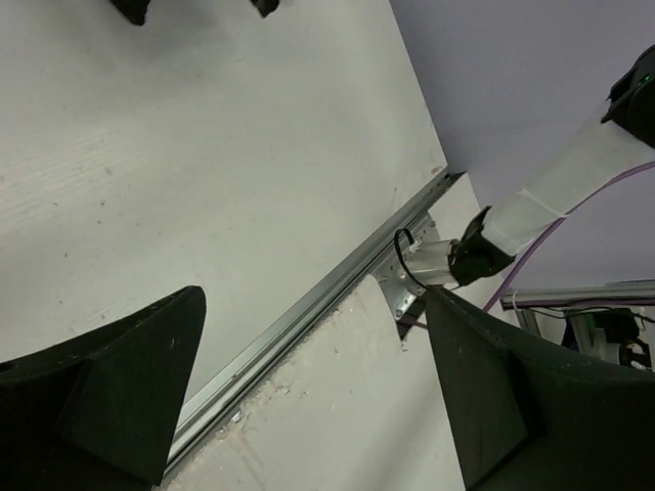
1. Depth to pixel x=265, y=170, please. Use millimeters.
~446 mm
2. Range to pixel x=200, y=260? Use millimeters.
~378 mm
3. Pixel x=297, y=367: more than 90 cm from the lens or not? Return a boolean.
False
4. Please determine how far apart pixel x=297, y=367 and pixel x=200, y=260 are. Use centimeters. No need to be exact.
~16 cm
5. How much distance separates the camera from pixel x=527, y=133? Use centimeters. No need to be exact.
~72 cm
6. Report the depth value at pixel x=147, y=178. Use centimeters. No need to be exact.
~35 cm
